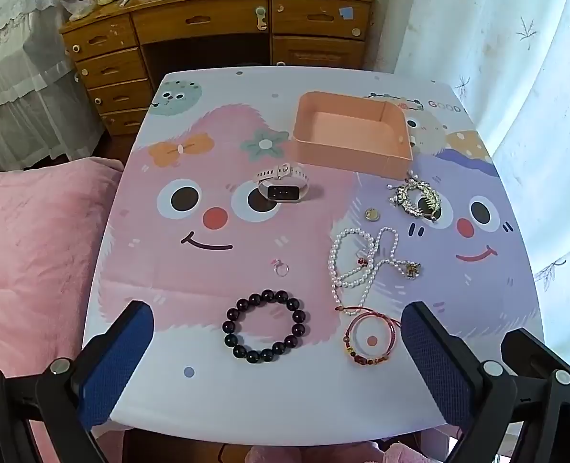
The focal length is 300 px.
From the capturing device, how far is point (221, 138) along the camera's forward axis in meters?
0.457

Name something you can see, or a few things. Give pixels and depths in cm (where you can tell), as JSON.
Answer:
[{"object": "pearl necklace", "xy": [359, 257]}, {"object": "small ring", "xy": [281, 268]}, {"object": "red cord bracelet", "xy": [369, 336]}, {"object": "white smartwatch", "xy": [281, 186], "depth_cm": 37.3}, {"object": "table", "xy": [161, 394], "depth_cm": 28.2}, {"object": "peach tray", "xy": [352, 158], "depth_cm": 40.3}]

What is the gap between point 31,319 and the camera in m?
0.417

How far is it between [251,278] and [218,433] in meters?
0.192

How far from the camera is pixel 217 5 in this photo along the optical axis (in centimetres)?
73.8

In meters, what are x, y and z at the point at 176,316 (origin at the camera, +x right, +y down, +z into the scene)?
(-0.129, 0.103, 0.327)

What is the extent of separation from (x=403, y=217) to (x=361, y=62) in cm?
82.3

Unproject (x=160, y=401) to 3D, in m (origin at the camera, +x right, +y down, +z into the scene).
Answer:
(-0.141, 0.198, 0.278)

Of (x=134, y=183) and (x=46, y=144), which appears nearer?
(x=134, y=183)

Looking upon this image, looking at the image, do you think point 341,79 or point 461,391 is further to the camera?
point 341,79

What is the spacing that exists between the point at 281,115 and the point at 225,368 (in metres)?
0.403

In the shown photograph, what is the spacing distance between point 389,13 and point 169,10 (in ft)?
2.329

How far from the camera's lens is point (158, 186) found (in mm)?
412

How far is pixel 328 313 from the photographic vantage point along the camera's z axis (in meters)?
0.333

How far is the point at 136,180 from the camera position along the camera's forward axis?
0.418 metres

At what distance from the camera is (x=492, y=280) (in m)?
0.350

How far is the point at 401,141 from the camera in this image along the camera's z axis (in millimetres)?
430

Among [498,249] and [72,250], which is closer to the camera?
[498,249]
